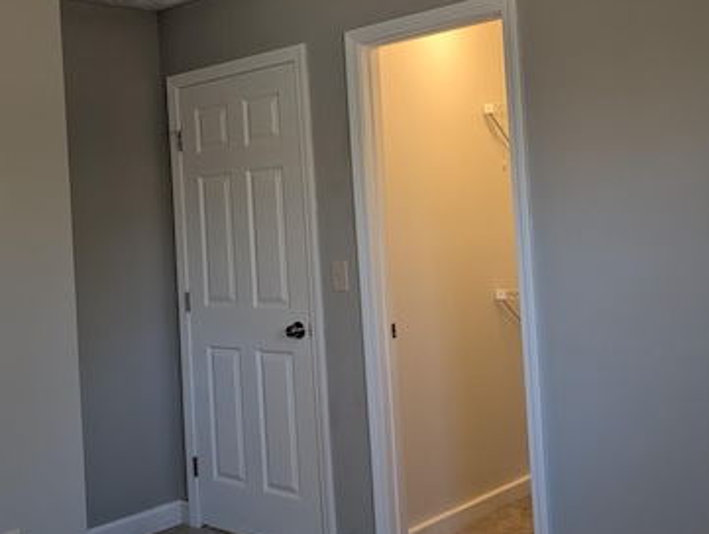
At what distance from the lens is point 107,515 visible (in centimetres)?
386

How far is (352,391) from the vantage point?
3.48 metres

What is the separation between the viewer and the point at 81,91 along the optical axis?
3739 millimetres

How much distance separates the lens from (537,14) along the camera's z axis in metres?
2.84

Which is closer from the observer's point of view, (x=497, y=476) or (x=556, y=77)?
(x=556, y=77)

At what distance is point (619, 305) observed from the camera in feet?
9.03

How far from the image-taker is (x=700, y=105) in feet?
8.37

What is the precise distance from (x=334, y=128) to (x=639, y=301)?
136 cm

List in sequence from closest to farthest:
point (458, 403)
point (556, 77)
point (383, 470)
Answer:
point (556, 77), point (383, 470), point (458, 403)

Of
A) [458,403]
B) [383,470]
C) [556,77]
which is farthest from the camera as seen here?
[458,403]

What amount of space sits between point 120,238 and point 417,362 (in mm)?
1454

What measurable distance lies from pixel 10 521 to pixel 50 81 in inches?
58.4

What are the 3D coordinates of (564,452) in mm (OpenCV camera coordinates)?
(674, 595, 2913)

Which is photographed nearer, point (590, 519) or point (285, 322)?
point (590, 519)

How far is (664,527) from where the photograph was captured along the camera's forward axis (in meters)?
2.73

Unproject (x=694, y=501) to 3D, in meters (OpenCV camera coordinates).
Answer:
(0.98, 0.68, 2.67)

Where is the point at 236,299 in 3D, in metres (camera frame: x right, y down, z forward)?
(-0.53, 0.14, 3.86)

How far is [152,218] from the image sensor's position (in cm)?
403

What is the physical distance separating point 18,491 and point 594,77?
90.2 inches

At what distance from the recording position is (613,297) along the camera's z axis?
2762mm

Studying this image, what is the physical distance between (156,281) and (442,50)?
1.73 m

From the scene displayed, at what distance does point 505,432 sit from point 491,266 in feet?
2.64

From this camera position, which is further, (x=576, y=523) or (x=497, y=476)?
(x=497, y=476)
